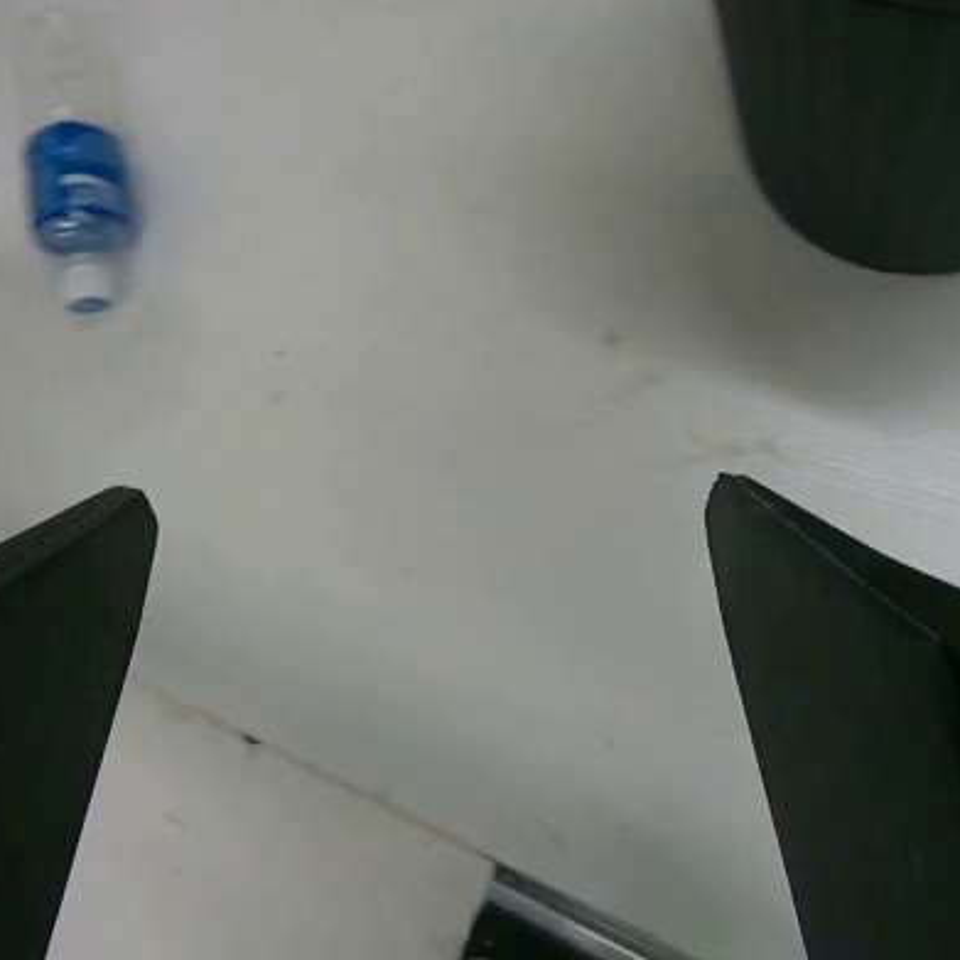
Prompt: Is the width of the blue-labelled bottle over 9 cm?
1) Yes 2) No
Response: 2

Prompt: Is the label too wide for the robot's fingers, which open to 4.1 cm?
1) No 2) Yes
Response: 2

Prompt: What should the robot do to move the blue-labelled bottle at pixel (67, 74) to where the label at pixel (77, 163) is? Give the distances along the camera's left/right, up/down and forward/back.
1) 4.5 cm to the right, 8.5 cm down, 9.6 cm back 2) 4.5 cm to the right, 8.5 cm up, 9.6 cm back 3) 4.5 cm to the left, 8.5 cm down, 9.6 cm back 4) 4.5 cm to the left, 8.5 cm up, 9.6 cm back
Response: 1

